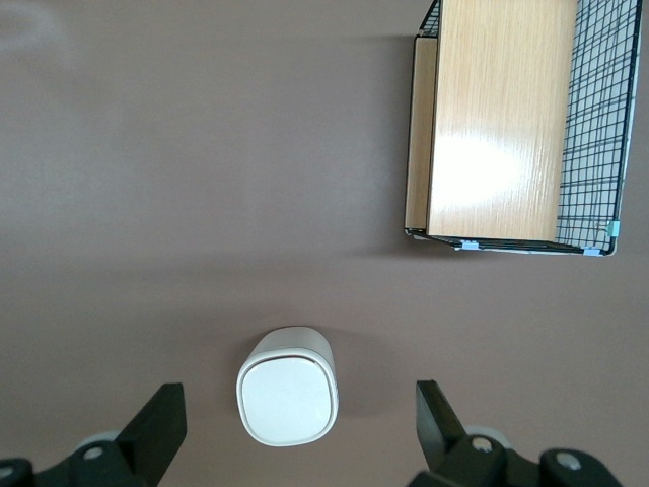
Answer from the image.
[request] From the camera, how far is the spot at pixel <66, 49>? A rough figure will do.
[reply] 60 centimetres
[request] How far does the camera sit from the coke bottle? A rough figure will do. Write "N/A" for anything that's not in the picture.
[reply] N/A
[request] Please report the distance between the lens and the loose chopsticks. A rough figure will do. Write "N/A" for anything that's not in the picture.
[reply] N/A
